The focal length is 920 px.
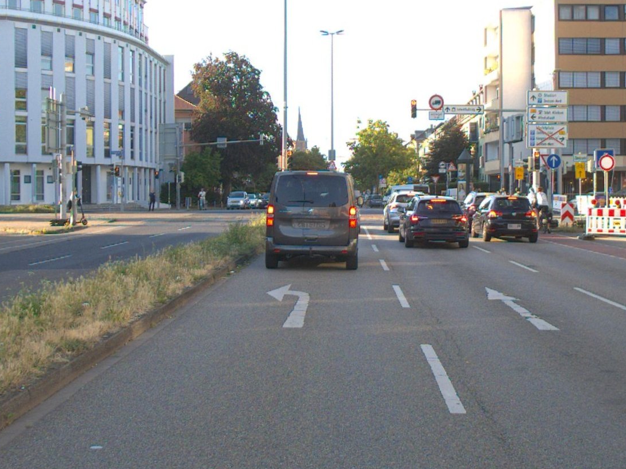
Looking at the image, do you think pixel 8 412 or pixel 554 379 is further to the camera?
pixel 554 379

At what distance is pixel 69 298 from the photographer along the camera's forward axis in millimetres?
10218

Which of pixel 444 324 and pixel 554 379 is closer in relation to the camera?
pixel 554 379

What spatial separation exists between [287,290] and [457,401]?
7.77 meters

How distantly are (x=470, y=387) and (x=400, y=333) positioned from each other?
8.84 ft

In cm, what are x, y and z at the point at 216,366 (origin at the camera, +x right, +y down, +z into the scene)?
(-85, 111, 824)

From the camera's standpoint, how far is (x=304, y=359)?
8490mm

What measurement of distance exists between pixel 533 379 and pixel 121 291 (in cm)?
553

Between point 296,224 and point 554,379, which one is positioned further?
point 296,224

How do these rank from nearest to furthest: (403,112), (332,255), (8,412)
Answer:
(8,412), (332,255), (403,112)

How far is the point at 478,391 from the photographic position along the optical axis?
7175mm

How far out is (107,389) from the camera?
284 inches

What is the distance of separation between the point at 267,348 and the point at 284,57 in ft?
114

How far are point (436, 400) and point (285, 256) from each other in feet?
38.0

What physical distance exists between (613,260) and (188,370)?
15.7m

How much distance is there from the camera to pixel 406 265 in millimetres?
19684

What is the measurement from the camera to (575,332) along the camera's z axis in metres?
10.1

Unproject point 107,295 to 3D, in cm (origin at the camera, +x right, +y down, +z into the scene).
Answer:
(-253, 71, 1149)

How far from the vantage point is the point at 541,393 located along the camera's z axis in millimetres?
7063

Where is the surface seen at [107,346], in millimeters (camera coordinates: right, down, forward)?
(-1888, 980, 8569)

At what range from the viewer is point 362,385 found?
7.39 meters

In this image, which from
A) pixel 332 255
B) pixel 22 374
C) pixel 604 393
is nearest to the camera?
pixel 22 374

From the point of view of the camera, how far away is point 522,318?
1127 centimetres
